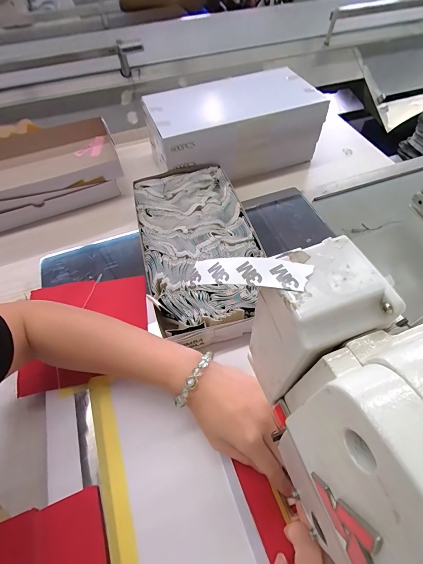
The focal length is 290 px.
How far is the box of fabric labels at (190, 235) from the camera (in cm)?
44.4
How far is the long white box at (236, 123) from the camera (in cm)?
57.1
